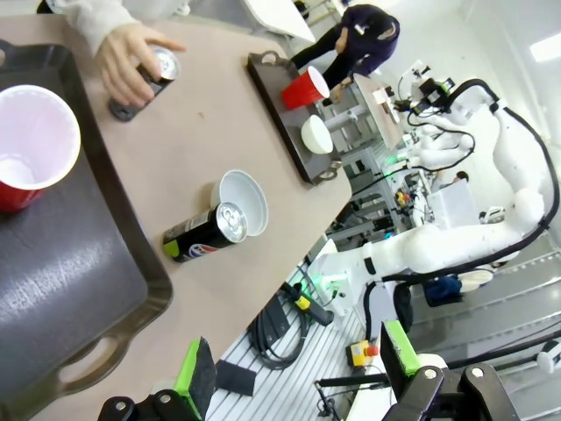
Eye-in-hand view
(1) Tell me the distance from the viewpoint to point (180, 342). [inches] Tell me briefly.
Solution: Relative to the camera, point (180, 342) sits at a depth of 15.6 inches.
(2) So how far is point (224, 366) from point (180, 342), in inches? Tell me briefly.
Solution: A straight line from point (224, 366) to point (180, 342) would be 9.5 inches long.
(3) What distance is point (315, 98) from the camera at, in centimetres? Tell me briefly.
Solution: Point (315, 98) is at a depth of 80.2 centimetres.
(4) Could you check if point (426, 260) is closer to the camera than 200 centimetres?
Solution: yes
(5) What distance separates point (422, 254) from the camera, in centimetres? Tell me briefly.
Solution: From the lens, point (422, 254) is about 81.4 centimetres away.
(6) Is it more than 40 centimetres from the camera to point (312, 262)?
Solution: yes
